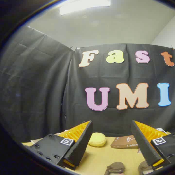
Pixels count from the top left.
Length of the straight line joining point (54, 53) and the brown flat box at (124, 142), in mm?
1425mm
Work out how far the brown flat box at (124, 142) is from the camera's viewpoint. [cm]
42.1cm
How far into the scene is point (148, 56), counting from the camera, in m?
0.734m
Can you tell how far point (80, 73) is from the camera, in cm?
115.3cm
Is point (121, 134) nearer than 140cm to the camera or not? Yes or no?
yes
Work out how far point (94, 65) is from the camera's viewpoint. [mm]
1084mm
